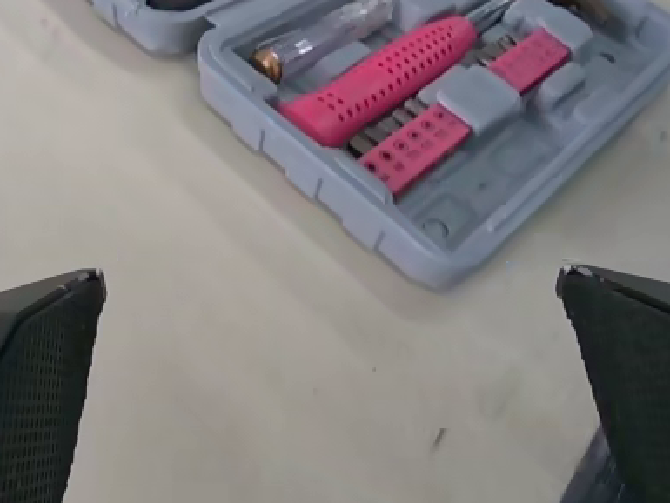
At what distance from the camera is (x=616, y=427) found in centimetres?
9.3

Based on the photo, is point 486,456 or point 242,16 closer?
point 486,456

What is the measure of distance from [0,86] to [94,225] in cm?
6.5

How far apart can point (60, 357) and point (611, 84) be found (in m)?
0.253

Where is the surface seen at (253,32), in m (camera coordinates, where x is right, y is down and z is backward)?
(-0.028, -0.075, -0.229)

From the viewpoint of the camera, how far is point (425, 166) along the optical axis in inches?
8.34

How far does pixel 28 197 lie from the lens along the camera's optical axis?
0.629 feet

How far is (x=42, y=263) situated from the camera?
18.0 cm

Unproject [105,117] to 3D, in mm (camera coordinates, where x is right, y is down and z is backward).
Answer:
(-75, -43, -216)

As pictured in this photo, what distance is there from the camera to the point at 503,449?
183 millimetres

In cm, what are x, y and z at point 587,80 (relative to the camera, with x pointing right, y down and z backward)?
(9.9, -6.7, -27.3)

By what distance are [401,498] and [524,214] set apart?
3.52 inches

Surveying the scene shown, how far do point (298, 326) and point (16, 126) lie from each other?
0.109 meters

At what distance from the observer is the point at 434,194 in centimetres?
21.5

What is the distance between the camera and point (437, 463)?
6.93 inches

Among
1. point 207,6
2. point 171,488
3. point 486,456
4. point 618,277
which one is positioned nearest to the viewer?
point 618,277

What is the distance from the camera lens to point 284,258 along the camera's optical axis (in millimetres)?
199

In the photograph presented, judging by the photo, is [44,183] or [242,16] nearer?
[44,183]

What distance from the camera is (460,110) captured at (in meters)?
0.228

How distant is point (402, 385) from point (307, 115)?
0.279ft

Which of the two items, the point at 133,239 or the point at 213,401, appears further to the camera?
the point at 133,239

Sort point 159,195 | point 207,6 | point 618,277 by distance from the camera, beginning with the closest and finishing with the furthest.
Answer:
point 618,277
point 159,195
point 207,6

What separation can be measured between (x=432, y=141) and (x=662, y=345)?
14.5 centimetres
